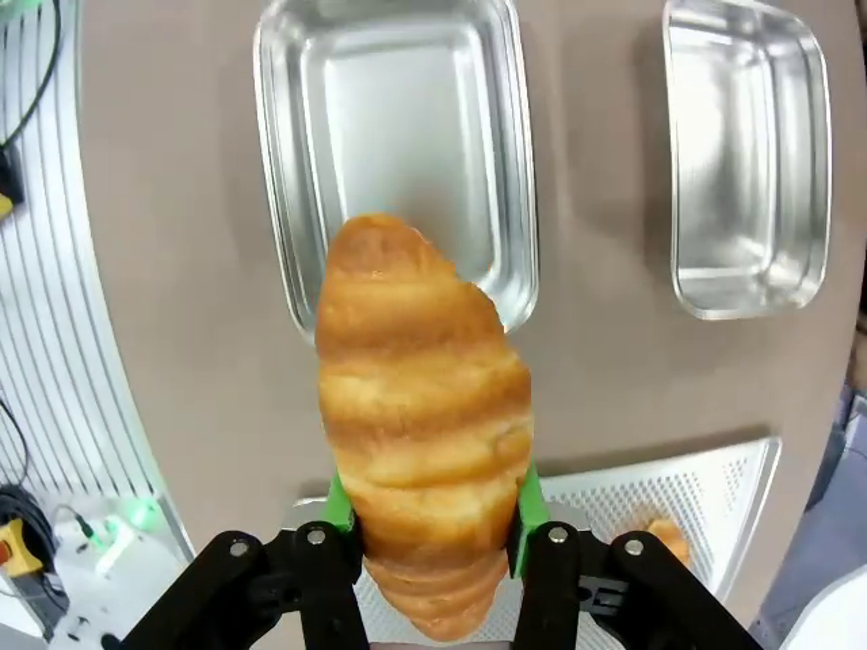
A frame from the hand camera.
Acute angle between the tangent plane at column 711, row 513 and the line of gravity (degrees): 90 deg
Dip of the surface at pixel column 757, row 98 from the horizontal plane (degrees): 27 deg
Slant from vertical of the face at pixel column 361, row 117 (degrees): 89 deg
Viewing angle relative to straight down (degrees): 19 deg
